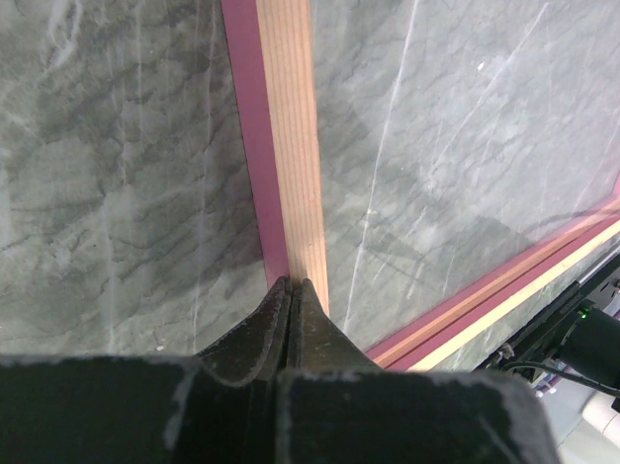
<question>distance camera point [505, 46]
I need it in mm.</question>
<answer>188mm</answer>
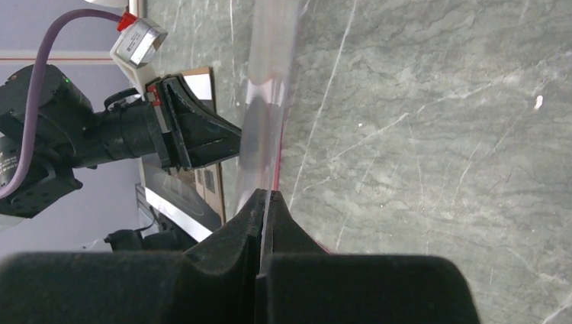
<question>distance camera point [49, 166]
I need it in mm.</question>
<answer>327mm</answer>
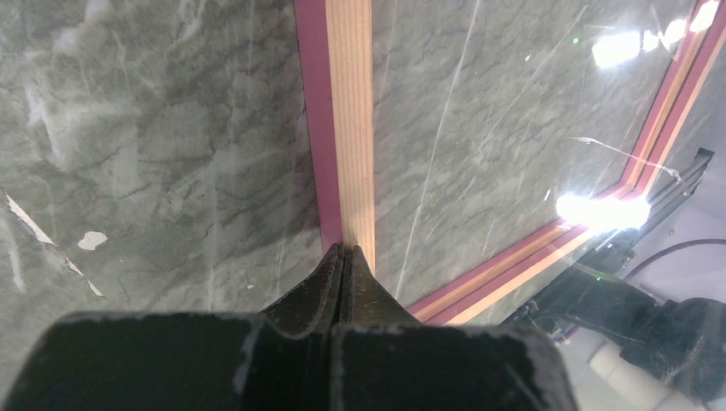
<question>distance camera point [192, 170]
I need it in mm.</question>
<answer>119mm</answer>
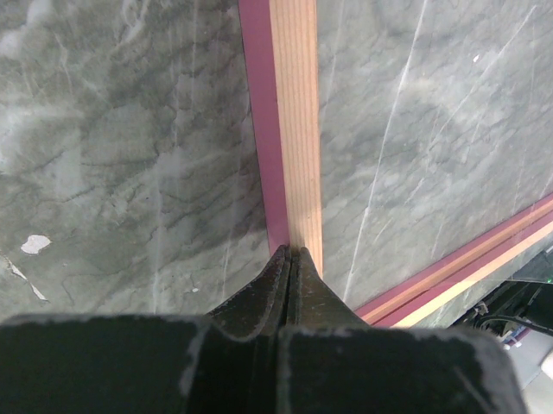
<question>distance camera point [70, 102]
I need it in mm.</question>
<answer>105mm</answer>
